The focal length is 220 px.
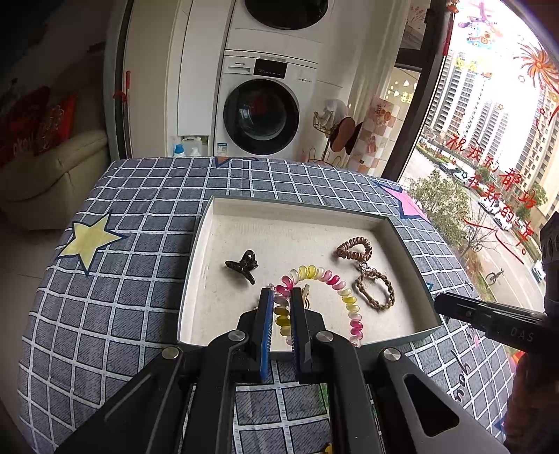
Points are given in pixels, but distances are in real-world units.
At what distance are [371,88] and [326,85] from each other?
0.31 metres

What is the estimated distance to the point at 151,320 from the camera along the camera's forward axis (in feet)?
0.59

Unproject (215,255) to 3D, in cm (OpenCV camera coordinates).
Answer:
(-8.2, 2.1, 25.6)

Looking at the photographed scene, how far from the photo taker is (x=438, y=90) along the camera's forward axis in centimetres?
76.2

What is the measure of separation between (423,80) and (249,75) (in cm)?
102.2

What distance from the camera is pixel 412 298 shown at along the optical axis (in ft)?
0.84

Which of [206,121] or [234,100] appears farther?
[206,121]

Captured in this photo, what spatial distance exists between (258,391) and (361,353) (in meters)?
0.14

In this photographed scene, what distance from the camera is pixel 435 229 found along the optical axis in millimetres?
434

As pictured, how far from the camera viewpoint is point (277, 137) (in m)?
1.20

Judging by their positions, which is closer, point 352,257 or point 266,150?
point 352,257

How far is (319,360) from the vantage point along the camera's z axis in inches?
2.70

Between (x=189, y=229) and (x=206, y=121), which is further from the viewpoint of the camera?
(x=206, y=121)

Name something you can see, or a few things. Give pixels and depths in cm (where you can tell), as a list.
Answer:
- cloth [122,279]: 20.2 cm
- sofa [52,175]
- pink-yellow spiral hair tie [328,276]
- braided bracelet [376,290]
- brown spiral tie [355,248]
- window [489,157]

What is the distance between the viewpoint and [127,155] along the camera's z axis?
881mm

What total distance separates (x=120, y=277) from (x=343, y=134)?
128.0 centimetres

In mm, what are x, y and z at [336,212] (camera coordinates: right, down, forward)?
(86, -41, 328)

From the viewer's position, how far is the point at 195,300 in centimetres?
20.7
